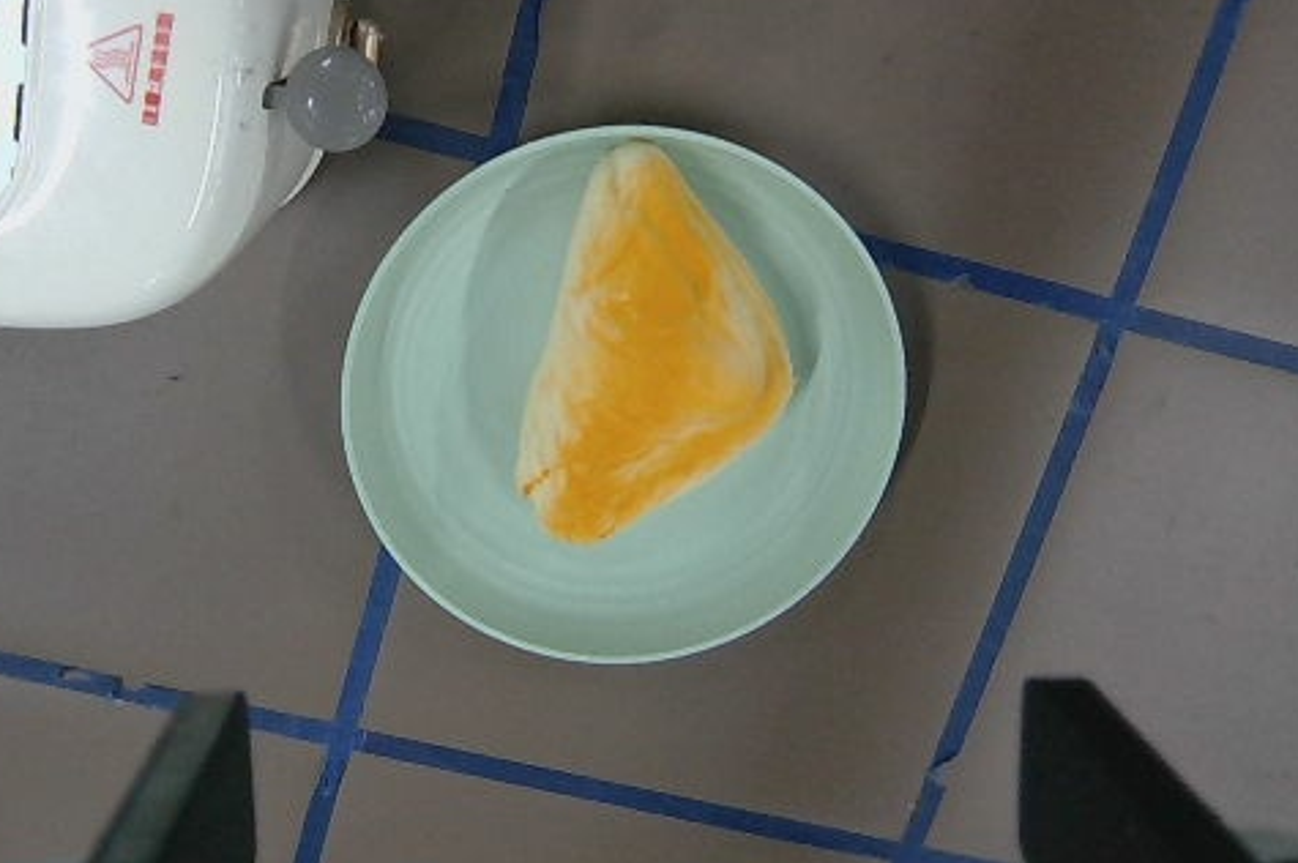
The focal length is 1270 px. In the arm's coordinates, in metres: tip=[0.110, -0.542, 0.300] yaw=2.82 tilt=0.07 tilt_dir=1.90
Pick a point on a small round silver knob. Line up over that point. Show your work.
Small round silver knob: at (332, 96)
Going straight down, the gripper lands at: (535, 282)
Gap right in the image ≈ -0.052 m
Gap up in the image ≈ 0.072 m
Image right, in the arm's axes = (cos(yaw), sin(yaw)) = (cos(2.82), sin(2.82)) = (-0.949, 0.316)
Image up, in the arm's axes = (-sin(yaw), cos(yaw)) = (-0.316, -0.949)
Move = gap right · image right + gap up · image up = -0.052 · (-0.949, 0.316) + 0.072 · (-0.316, -0.949) = (0.027, -0.085) m
Goal = tip + move = (0.110, -0.542) + (0.027, -0.085) = (0.137, -0.627) m
Length of the move = √(0.027² + (-0.085)²) = 0.089 m
Lined up before moving (within 0.02 m)? 0.089 ≥ 0.02, so no
